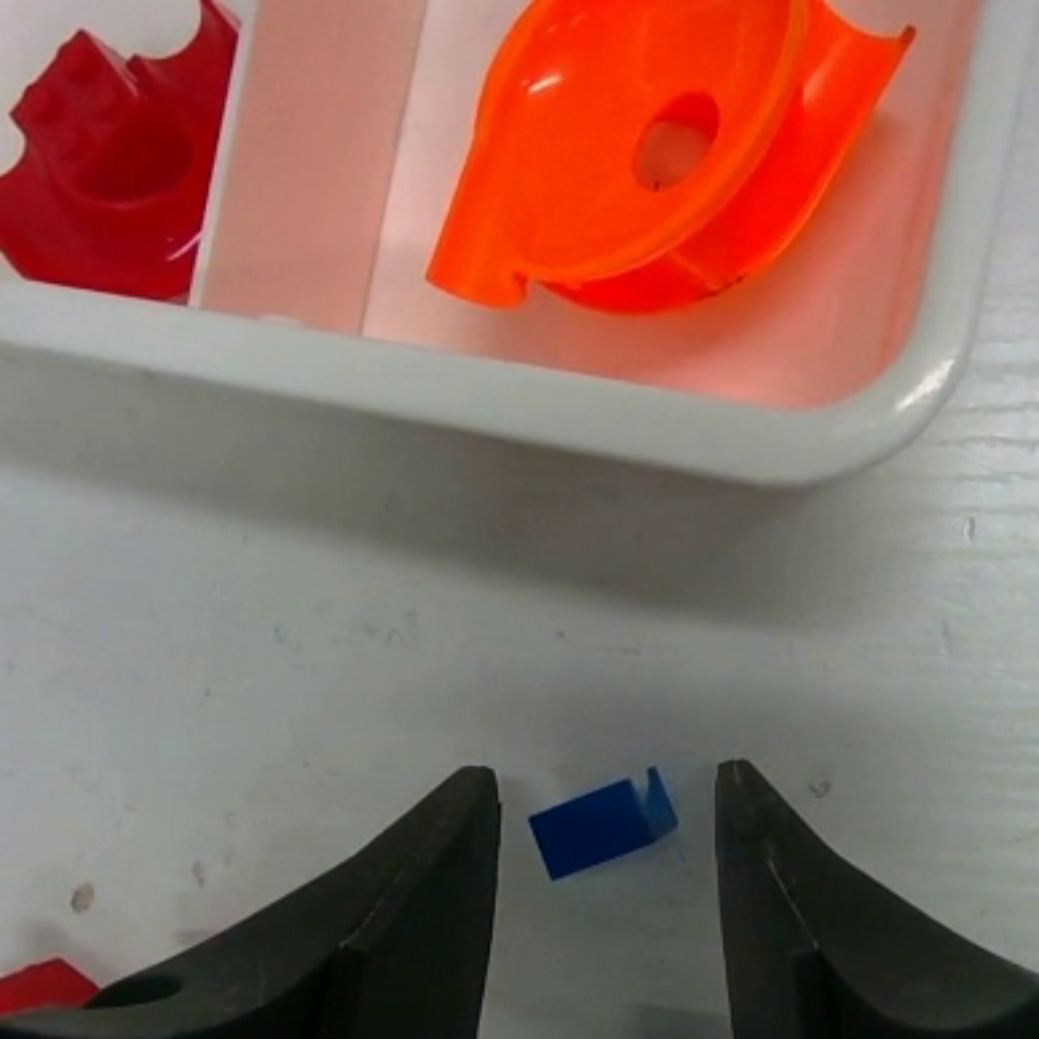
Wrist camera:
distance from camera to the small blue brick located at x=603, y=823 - 0.144 meters
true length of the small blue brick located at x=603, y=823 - 0.021 meters
